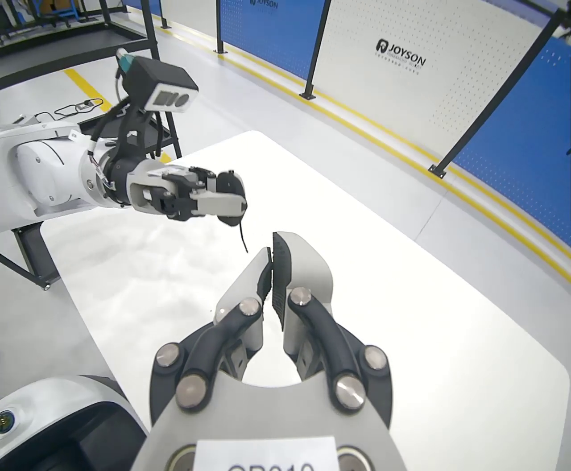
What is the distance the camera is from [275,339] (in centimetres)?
34.3

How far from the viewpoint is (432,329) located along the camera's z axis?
38.6 centimetres

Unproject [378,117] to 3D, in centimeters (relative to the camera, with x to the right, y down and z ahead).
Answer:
(86.2, -101.1, 171.7)

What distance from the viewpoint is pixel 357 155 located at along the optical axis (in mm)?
1719

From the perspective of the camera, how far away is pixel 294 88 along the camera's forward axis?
201.5 cm

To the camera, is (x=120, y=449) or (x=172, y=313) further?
(x=120, y=449)

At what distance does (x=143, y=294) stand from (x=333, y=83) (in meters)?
2.156

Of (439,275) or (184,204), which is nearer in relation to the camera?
(184,204)

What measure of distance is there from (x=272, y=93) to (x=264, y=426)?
247.3 centimetres

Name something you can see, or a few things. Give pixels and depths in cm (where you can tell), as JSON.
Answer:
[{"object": "thin black zip tie", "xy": [242, 238]}, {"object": "white table", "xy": [402, 313], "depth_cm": 39.6}]

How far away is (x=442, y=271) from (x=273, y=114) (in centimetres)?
184.7

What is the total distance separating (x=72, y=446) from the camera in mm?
422

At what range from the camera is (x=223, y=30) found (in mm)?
2141

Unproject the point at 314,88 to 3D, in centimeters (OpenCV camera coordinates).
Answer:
(36.8, -138.8, 192.5)

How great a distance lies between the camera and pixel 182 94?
0.687ft

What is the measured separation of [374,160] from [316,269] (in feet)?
6.309

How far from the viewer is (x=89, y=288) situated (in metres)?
0.346

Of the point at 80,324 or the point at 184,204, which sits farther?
the point at 80,324
